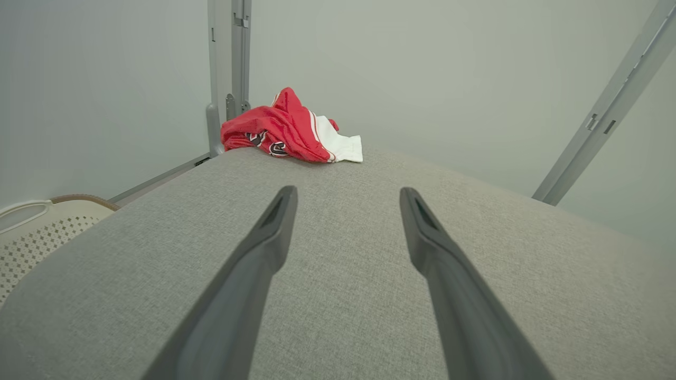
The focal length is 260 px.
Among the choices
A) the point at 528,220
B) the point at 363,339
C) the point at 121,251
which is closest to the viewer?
the point at 363,339

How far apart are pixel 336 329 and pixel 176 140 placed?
2.449 ft

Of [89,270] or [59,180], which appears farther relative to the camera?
[59,180]

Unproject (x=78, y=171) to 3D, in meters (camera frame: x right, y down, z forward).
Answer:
(-0.560, -0.021, 0.533)

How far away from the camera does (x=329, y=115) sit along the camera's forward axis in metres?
0.839

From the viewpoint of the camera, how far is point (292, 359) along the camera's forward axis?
17.7 centimetres

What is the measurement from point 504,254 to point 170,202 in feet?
1.253

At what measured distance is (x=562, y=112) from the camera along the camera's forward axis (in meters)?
0.605

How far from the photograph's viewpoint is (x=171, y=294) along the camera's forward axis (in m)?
0.199

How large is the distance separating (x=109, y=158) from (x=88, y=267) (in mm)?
512

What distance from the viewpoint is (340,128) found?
84.4cm

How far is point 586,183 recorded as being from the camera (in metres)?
0.656

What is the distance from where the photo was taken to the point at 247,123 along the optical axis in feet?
1.339

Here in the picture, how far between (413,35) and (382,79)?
0.133 meters

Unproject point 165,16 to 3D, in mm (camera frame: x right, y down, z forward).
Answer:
(-399, -383, 575)

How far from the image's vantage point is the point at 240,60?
844 mm

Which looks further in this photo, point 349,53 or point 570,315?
point 349,53

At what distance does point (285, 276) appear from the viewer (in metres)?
0.225

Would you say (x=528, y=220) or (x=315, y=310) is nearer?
(x=315, y=310)

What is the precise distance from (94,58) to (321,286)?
2.072 feet

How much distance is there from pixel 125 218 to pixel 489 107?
76.8 centimetres

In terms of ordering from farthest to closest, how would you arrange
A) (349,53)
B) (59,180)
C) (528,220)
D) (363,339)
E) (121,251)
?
(349,53) > (59,180) > (528,220) > (121,251) > (363,339)

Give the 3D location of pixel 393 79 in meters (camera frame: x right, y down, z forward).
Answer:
(0.156, -0.286, 0.718)
